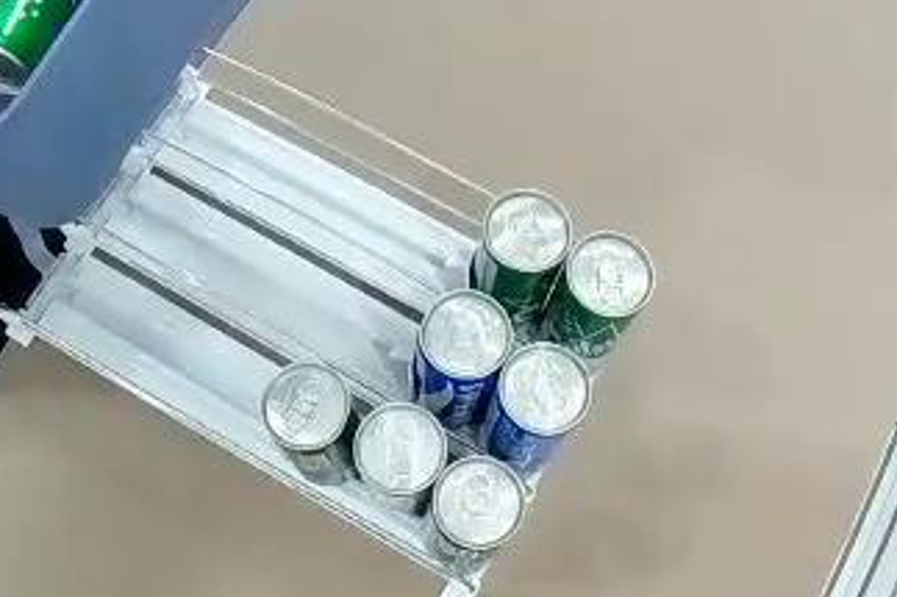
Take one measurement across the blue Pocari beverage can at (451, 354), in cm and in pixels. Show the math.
Real size ≈ 4.7 cm
Edges: (417, 341), (497, 372)
Size in the image = √((497 − 417)² + (372 − 341)²) = 86 px
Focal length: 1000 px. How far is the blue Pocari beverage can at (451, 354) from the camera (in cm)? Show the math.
Distance from the camera = focal length × real size ÷ size in the image = 1000 × 4.7 ÷ 86 = 54.7 cm
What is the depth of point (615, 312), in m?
0.545
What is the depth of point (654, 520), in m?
0.659
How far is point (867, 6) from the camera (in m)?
0.733
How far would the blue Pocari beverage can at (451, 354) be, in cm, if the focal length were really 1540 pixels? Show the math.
Distance from the camera = focal length × real size ÷ size in the image = 1540 × 4.7 ÷ 86 = 84.2 cm
